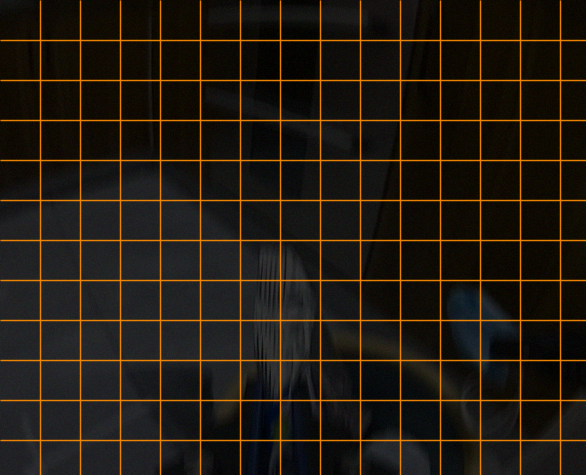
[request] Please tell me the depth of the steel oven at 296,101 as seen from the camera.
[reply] about 720 mm
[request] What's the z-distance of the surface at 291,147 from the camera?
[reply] about 772 mm
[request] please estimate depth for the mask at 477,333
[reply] about 257 mm
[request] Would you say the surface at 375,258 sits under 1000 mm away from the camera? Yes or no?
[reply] yes
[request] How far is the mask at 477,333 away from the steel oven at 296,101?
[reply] about 591 mm
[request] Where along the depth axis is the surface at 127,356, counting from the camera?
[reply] about 656 mm
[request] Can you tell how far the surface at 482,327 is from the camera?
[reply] about 253 mm
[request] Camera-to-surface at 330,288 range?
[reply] about 800 mm
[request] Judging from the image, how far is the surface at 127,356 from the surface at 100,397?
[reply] about 355 mm
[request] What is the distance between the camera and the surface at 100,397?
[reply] about 329 mm
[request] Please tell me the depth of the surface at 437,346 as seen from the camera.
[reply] about 598 mm
